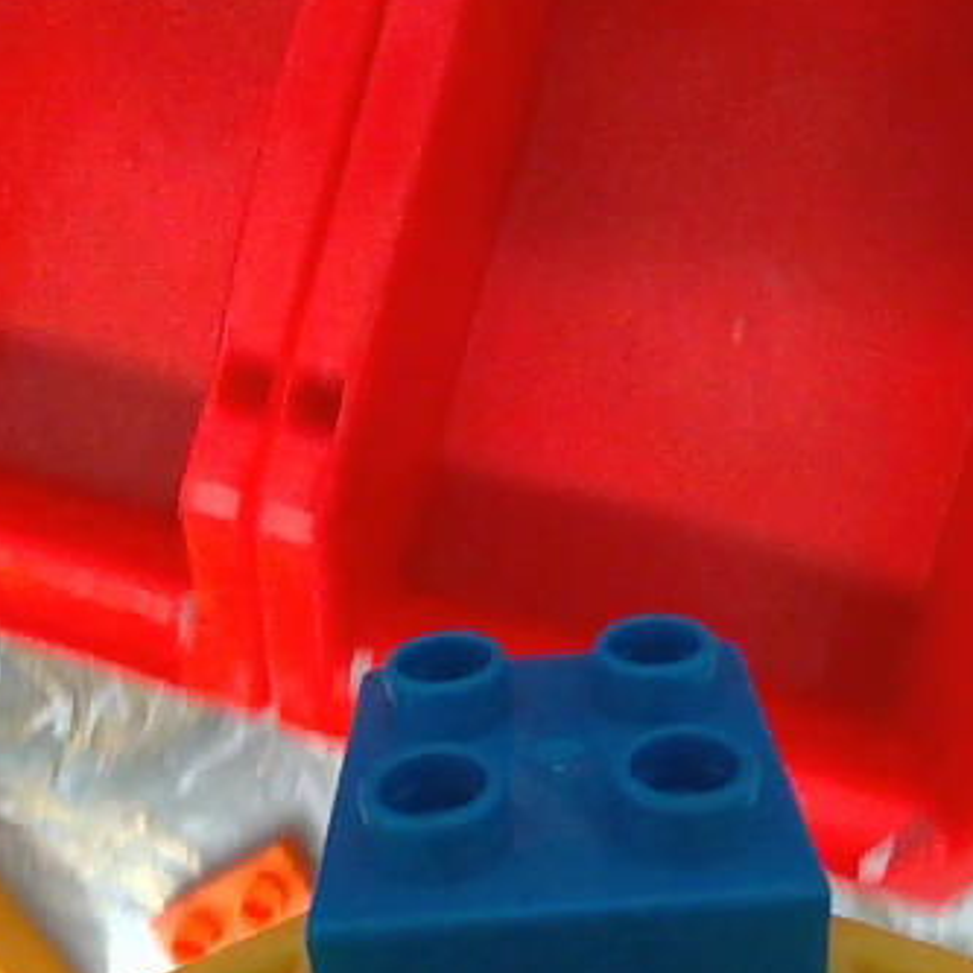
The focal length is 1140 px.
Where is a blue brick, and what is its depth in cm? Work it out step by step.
Location: (571, 916)
Endpoints: (308, 930), (825, 930)
Size in pixels = 825 − 308 = 517 px
Actual size ≈ 3.0 cm
Depth = focal length × actual size / size in pixels = 1140 × 3.0 / 517 = 6.6 cm
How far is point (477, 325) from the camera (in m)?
0.218
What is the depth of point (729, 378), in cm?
21.7
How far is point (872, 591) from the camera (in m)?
0.219
